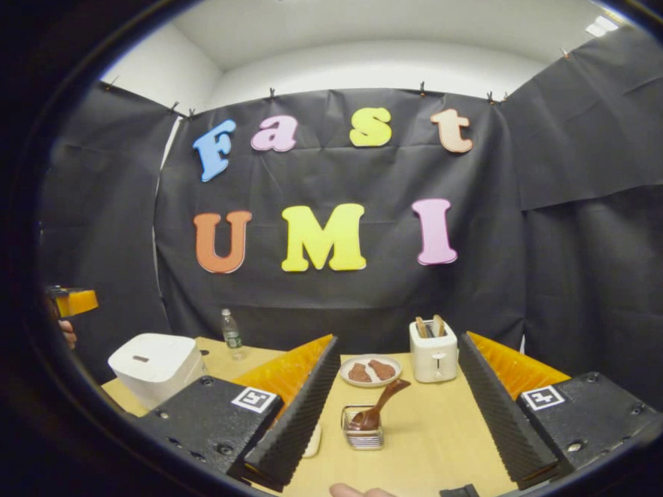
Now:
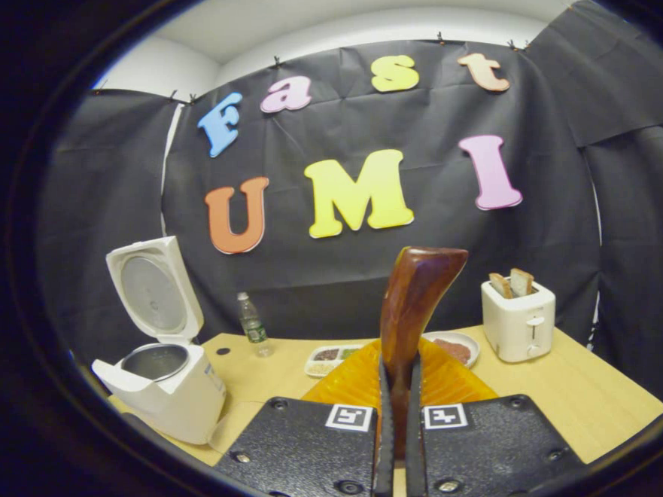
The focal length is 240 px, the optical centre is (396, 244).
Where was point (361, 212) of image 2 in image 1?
[324, 255]
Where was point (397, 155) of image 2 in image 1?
[360, 209]
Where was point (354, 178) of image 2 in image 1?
[322, 225]
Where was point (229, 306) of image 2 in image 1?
[208, 315]
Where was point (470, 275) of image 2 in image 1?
[407, 314]
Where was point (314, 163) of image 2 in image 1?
[290, 206]
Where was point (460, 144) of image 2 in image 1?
[413, 206]
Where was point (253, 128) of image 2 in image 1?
[242, 161]
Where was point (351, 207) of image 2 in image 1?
[317, 250]
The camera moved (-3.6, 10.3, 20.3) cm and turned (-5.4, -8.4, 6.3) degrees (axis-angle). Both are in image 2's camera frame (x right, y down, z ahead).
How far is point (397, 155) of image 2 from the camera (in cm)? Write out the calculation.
Match in image 1: (360, 209)
Lens distortion: too large to triangulate
Depth by eye ≈ 80.5 cm
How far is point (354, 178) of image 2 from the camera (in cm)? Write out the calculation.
Match in image 1: (322, 225)
Lens distortion: too large to triangulate
Depth by eye ≈ 81.2 cm
